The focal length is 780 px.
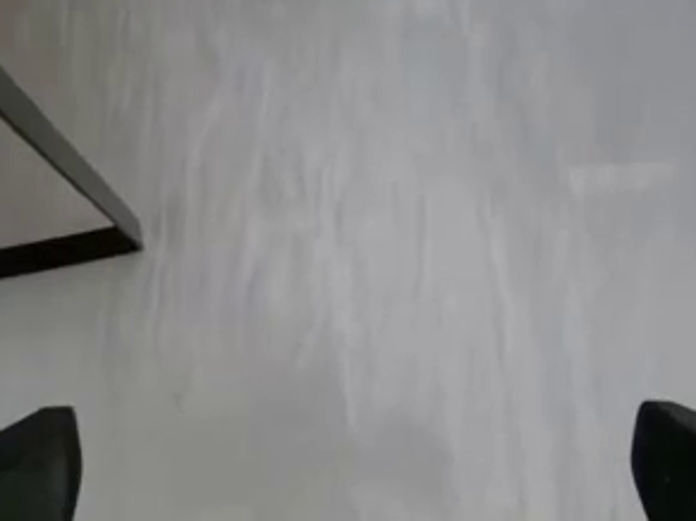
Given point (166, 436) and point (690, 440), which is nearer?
point (690, 440)

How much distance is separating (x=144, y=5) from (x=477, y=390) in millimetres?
189

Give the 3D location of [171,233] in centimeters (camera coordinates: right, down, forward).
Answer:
(-6.5, -1.0, 27.9)

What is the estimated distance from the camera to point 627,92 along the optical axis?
0.300 meters

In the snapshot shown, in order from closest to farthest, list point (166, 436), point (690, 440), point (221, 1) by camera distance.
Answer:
point (690, 440), point (166, 436), point (221, 1)

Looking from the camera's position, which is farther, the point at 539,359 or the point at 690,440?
the point at 539,359

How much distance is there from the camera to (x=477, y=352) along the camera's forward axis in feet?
0.911

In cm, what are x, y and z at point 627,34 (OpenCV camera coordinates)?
(10.3, -8.3, 30.4)

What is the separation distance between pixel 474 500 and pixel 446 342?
0.056m

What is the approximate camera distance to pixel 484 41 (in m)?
0.300

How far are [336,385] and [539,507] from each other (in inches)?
3.25

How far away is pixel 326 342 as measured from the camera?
10.83 inches

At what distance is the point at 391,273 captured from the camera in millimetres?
281

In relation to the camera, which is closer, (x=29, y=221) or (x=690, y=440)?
(x=690, y=440)

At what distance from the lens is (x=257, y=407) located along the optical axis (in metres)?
0.269

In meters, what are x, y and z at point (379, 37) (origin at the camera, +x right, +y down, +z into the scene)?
(0.011, -0.083, 0.298)

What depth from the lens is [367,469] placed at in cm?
26.8

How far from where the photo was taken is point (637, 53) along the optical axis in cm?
30.3

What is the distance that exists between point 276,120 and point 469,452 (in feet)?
0.456

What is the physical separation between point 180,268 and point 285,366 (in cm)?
5.2

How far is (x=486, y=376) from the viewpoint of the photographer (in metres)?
0.276

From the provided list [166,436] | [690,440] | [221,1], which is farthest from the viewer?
[221,1]

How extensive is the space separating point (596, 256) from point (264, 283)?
120 mm
